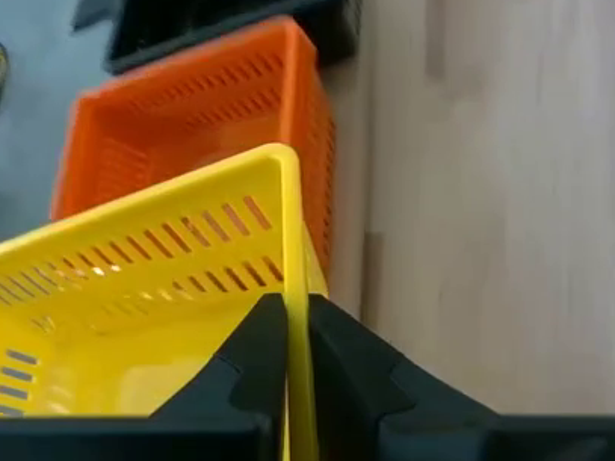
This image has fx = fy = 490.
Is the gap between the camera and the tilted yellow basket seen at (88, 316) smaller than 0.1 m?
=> No
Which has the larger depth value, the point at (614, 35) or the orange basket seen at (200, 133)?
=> orange basket seen at (200, 133)
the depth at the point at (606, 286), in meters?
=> 0.249
